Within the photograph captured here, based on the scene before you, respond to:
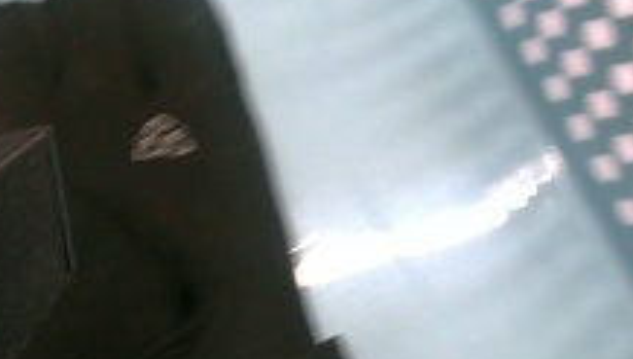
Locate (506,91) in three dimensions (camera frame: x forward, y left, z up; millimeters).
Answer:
(221, -67, 31)

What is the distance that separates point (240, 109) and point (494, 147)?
0.283ft

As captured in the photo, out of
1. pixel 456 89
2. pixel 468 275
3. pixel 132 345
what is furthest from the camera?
pixel 456 89

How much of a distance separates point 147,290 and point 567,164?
0.457ft

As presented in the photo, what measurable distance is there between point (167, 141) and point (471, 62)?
11.0 cm

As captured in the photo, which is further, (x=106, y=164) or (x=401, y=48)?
(x=401, y=48)

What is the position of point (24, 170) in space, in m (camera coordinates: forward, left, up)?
(0.076, 0.034, 0.001)

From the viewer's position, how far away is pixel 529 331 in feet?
0.63

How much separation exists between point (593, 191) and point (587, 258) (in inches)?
0.85

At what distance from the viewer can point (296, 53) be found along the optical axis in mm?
225

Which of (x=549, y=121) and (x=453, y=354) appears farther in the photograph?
(x=549, y=121)

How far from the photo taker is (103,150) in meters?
0.19

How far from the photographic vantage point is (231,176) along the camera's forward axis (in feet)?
0.63

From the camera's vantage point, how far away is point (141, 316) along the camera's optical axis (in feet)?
0.57

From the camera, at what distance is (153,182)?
186 mm

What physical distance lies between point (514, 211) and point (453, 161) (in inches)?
1.02

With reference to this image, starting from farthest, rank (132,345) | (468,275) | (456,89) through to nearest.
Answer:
(456,89)
(468,275)
(132,345)

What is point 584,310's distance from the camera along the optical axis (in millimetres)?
195

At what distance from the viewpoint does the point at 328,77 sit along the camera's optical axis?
222 millimetres

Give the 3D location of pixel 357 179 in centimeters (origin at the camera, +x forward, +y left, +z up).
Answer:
(20.9, -1.4, 0.0)

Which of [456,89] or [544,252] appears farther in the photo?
[456,89]

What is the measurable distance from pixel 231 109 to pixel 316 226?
46mm

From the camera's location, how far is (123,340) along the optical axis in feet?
0.56
